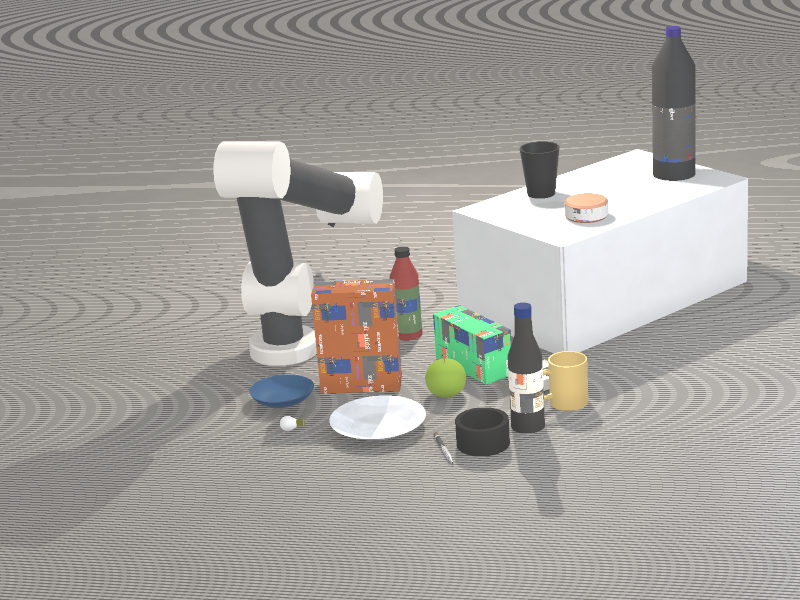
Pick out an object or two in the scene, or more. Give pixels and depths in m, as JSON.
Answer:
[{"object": "bottle", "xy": [407, 295], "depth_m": 3.212}]

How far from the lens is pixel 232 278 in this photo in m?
3.640

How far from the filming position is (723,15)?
18.586 feet

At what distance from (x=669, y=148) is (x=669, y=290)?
29.9 centimetres

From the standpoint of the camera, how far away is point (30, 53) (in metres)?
5.897

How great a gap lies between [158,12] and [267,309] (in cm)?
352.7

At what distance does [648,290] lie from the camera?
10.553ft

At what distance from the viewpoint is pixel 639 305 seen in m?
3.211

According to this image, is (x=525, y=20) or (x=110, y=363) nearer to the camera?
(x=110, y=363)

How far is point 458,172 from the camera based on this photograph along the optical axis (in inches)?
166.74

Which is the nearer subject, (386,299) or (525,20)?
(386,299)

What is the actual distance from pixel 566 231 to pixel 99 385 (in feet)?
3.139

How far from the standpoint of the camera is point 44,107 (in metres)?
5.164

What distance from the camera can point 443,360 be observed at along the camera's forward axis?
297.9 cm

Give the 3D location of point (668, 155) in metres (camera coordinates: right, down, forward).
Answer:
(0.553, -0.298, 3.325)

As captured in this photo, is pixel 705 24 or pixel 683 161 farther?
pixel 705 24

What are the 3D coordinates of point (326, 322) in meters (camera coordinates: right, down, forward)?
(-0.136, 0.042, 2.989)

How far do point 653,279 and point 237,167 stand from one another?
864 millimetres
